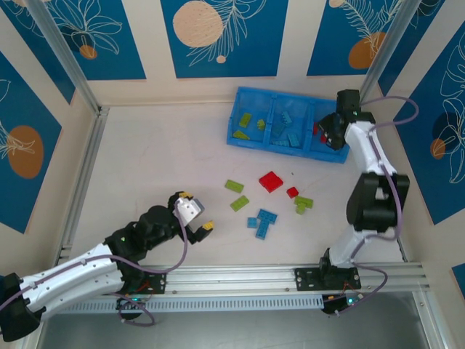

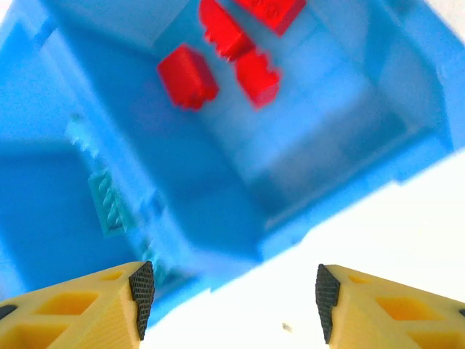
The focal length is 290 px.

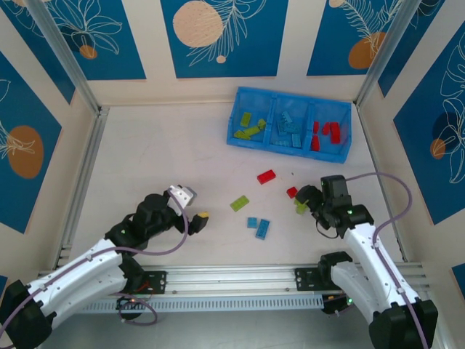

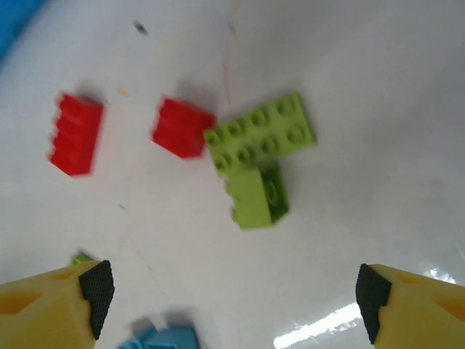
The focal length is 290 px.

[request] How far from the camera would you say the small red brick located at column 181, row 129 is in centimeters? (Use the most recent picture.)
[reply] Approx. 17.8cm
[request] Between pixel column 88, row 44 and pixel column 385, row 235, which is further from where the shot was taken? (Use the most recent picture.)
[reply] Pixel column 88, row 44
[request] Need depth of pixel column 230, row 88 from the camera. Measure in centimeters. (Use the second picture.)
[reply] Approx. 24.7cm
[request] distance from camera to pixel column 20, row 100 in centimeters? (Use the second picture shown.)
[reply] Approx. 24.3cm
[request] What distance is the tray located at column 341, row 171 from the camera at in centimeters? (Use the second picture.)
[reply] Approx. 21.8cm
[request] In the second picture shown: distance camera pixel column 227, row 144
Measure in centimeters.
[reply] Approx. 25.4cm
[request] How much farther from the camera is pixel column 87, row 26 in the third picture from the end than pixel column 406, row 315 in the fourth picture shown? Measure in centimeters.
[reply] 13.4cm
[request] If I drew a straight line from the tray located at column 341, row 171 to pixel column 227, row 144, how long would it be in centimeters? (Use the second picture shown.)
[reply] Approx. 9.8cm
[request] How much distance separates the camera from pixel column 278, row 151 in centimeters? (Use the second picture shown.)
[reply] Approx. 23.6cm
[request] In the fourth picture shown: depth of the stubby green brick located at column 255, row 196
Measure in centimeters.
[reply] Approx. 14.8cm
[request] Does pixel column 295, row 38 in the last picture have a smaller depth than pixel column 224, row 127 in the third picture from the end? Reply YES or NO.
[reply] YES
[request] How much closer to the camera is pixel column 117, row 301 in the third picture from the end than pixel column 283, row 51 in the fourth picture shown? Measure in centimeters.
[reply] 9.5cm
